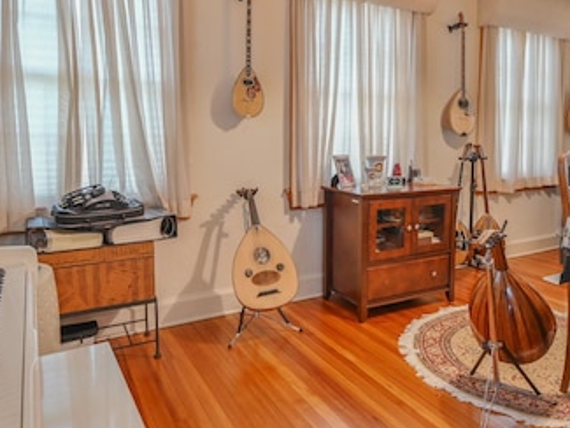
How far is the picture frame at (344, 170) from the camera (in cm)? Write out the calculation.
Edge pixels: (342, 154), (348, 190)
True size ≈ 25.5 cm
Size in the image = √((348 - 342)² + (190 - 154)²) = 36 px
Focal length ≈ 470 px
Distance from the camera = focal length × true size / size in the image = 470 × 25.5 / 36 = 332.9 cm
